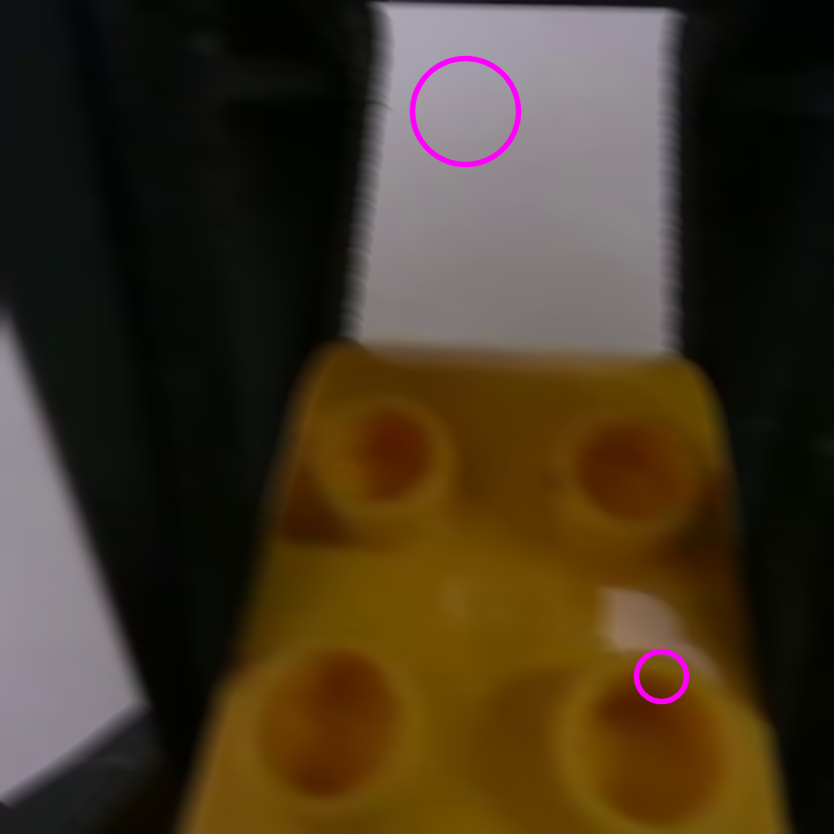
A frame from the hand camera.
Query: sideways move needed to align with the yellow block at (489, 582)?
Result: right by 1 mm
